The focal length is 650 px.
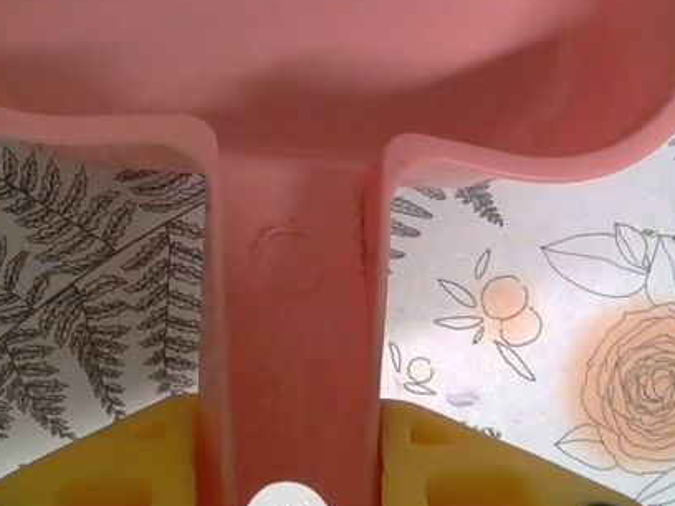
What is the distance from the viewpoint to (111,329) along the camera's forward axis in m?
0.14

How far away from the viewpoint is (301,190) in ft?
0.29

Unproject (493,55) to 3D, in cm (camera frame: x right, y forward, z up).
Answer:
(3.1, 13.1, 4.0)

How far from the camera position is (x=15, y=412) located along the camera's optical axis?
0.446ft

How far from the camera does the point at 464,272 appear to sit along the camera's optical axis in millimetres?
146

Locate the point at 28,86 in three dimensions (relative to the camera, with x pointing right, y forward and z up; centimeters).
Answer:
(-5.7, 11.2, 3.1)

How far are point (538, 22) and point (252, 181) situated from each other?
78 mm

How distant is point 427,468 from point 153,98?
8.4 centimetres

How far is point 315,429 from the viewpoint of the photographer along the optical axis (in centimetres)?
7.9

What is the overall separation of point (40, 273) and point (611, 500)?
0.365 feet

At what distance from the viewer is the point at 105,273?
0.13 metres

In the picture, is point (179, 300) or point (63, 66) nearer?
point (63, 66)

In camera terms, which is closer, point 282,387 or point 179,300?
point 282,387

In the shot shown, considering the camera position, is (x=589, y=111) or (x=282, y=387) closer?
(x=282, y=387)

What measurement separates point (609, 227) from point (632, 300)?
0.059ft

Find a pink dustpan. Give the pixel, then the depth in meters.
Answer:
(272, 2), 0.123 meters

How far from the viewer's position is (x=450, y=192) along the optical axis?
5.60 inches

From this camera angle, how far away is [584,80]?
0.13m
